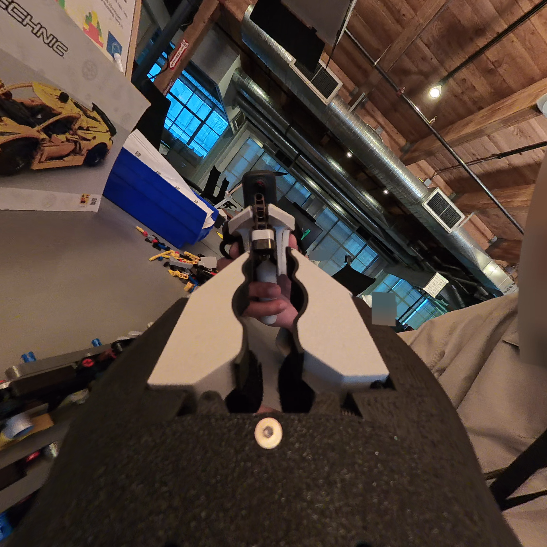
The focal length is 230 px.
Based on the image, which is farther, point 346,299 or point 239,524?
point 346,299

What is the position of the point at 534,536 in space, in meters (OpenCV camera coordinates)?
(0.238, 0.240, 0.210)

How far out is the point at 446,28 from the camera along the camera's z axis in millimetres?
2297

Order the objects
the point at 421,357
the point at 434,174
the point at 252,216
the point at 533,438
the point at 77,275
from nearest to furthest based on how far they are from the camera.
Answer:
1. the point at 252,216
2. the point at 77,275
3. the point at 533,438
4. the point at 421,357
5. the point at 434,174

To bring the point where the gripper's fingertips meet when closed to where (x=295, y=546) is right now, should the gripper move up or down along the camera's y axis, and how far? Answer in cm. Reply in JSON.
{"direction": "down", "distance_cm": 5.8}

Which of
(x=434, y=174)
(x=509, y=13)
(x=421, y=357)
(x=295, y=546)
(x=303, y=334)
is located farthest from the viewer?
(x=434, y=174)

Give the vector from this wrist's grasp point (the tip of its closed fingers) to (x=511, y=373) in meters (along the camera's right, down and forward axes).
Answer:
(0.310, 0.144, 0.147)

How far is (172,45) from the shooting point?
460.4 cm

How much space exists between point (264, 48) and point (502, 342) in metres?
4.114

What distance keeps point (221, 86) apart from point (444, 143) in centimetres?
434.6

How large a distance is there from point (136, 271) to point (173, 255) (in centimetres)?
12.1

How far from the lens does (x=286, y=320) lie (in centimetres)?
32.5

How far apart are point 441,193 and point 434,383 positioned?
14.597 feet

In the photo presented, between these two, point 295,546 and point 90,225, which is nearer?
point 295,546

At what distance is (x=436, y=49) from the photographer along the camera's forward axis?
98.75 inches

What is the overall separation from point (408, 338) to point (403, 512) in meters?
0.493

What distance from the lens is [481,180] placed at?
3.565m

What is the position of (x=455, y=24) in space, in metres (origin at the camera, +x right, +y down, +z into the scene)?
(1.759, -2.405, 2.215)

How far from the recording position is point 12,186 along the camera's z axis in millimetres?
234

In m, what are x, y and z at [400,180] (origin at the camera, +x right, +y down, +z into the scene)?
(1.986, -1.448, 3.582)

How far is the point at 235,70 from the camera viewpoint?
4.748m

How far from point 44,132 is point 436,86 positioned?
379.7 cm

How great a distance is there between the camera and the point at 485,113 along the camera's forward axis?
8.610 ft

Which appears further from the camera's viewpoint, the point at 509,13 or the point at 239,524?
the point at 509,13

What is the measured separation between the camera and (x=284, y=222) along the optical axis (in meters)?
0.191

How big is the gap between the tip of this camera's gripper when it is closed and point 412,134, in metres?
4.797

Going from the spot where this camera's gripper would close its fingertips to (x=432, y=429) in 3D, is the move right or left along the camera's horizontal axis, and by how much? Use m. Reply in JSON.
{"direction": "right", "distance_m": 0.037}
